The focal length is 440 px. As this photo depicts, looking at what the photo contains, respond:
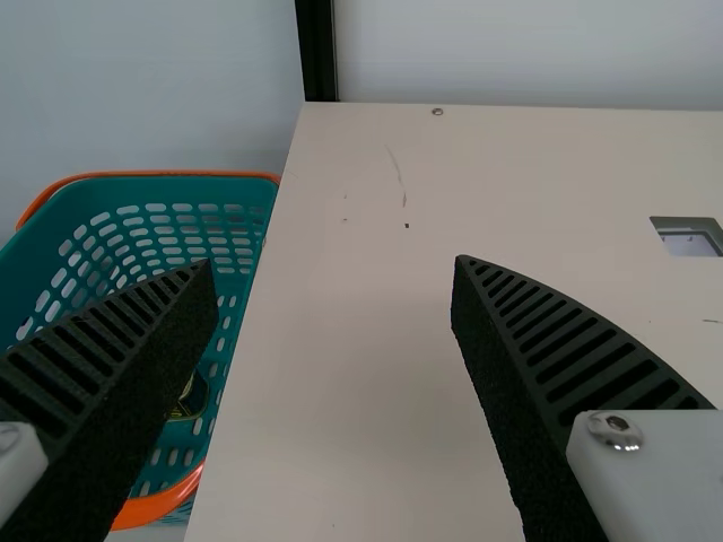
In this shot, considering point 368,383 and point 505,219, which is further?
point 505,219

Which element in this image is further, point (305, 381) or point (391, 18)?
point (391, 18)

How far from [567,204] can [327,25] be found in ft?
1.048

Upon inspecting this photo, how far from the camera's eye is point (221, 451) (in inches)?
10.85

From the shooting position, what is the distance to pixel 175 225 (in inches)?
22.98

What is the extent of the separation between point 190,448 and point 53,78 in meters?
0.508

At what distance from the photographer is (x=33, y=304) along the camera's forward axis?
1.470 ft

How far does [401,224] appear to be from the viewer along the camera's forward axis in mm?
409

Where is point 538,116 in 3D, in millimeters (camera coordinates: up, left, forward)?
(178, -214, 530)

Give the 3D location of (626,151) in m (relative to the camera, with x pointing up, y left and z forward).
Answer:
(0.124, -0.294, 0.484)

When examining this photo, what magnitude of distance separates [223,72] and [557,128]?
0.420 metres

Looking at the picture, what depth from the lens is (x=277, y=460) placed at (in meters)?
0.272

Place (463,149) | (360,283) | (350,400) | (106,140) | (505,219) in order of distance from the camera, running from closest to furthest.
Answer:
(350,400), (360,283), (505,219), (463,149), (106,140)

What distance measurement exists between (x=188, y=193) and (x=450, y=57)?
0.367 meters

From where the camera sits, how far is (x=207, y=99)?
0.592 meters

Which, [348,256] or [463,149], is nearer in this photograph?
[348,256]

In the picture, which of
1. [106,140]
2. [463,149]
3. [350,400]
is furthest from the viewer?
[106,140]

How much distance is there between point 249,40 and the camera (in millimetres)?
531

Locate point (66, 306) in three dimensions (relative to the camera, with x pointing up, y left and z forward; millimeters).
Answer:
(-48, 333, 492)

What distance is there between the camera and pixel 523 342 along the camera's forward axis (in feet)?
0.306

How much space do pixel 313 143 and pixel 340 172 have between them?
61 millimetres

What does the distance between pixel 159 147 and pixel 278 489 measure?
1.823ft

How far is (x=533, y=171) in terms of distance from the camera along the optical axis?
1.510 feet
